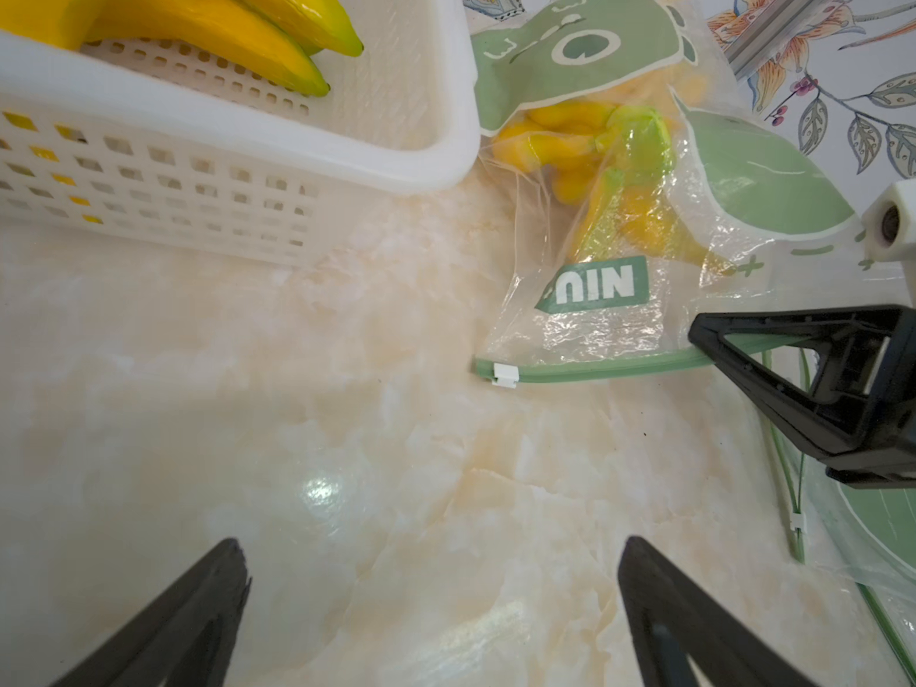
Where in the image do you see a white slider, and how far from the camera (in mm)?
(504, 374), 220 mm

